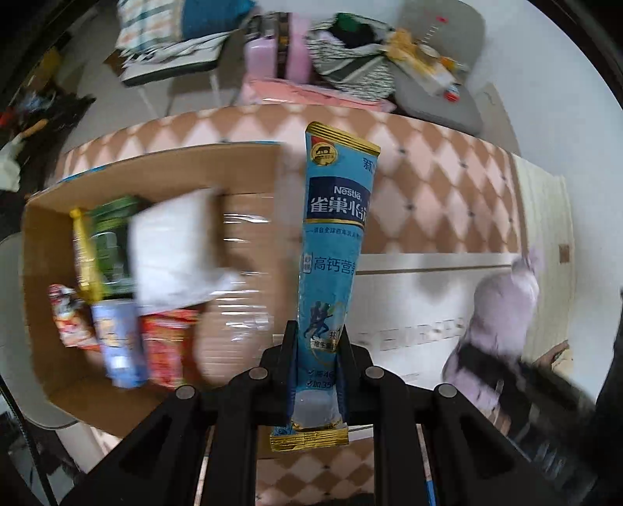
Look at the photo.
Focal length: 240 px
> I'd like the distance from the camera to point x=177, y=211.
A: 198 mm B: 724 mm C: 379 mm D: 1384 mm
A
> How far off is point x=300, y=171 from whoever took this picture?
A: 558 mm B: 272 mm
B
> How far is point x=247, y=216 from where the picture was taken?
A: 256 mm B: 146 mm
A
> Okay, point x=192, y=142 versus point x=471, y=379: which one's closer to the camera?
A: point x=471, y=379 B: point x=192, y=142
A
